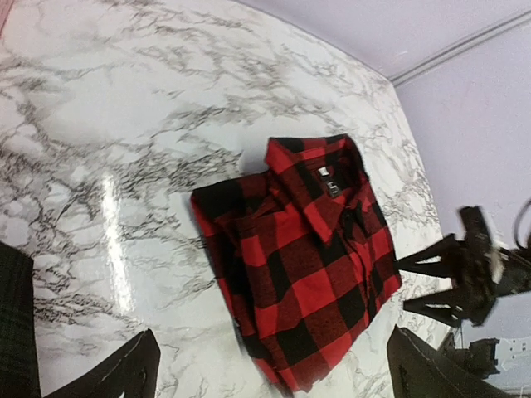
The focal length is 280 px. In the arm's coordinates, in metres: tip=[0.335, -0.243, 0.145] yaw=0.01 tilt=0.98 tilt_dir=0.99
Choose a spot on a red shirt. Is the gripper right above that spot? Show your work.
Red shirt: pixel (303, 265)
Spot straight below the gripper: (160, 318)
Gap right in the image ≈ 0.124 m
Gap up in the image ≈ 0.049 m
Image right, in the arm's axes = (cos(yaw), sin(yaw)) = (cos(0.01), sin(0.01)) = (1.000, 0.010)
Image up, in the arm's axes = (-sin(yaw), cos(yaw)) = (-0.010, 1.000)
Move = gap right × image right + gap up × image up = 0.124 × (1.000, 0.010) + 0.049 × (-0.010, 1.000) = (0.124, 0.050) m
New position = tip + move = (0.335, -0.243) + (0.124, 0.050) = (0.459, -0.193) m
Distance to move = √(0.124² + 0.050²) = 0.134 m
Lined up (within 0.02 m)? 0.134 ≥ 0.02, so no
